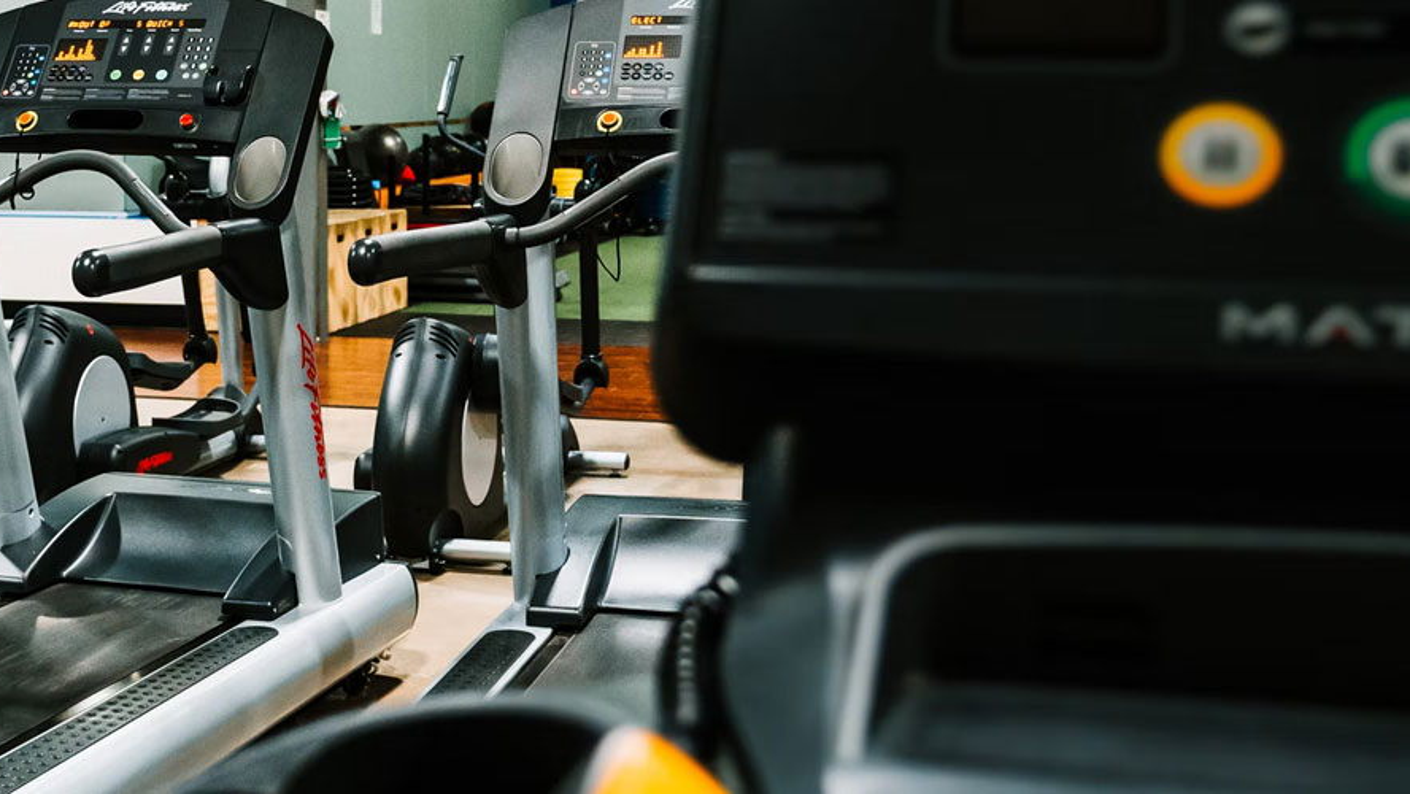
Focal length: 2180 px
- In this picture, how far from the camera is the life fitness logo at (313, 397)? Answer in a sentence.
- In camera coordinates, the life fitness logo at (313, 397) has a depth of 424 cm.
- Which one is deeper in the image, the spot at (902, 59) or the treadmill handlebar at (488, 234)? Answer in a sentence.
- Between the treadmill handlebar at (488, 234) and the spot at (902, 59), the object deeper in the scene is the treadmill handlebar at (488, 234).
- Distance of the silver metal tube at (297, 404) from the lens? Answer in a sentence.
- Measured from the camera, the silver metal tube at (297, 404) is 419 cm away.
